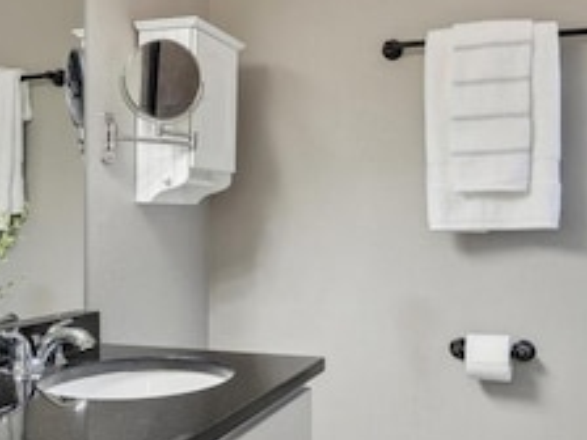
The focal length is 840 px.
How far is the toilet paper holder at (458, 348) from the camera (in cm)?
232.4
